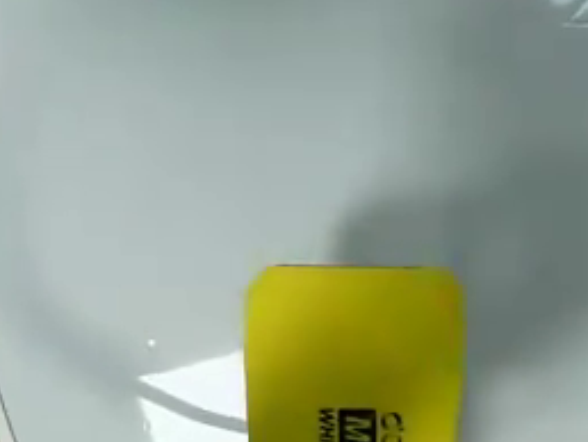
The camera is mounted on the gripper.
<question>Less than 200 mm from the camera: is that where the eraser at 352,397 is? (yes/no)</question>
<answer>Yes.</answer>
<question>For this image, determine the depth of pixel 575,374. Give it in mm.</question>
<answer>About 156 mm.</answer>
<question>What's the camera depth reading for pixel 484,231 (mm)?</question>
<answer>About 166 mm.</answer>
